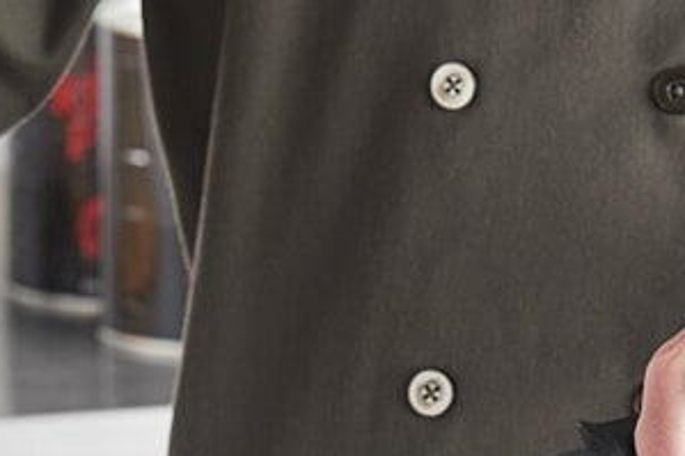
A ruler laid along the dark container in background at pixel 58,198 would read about 0.2m.
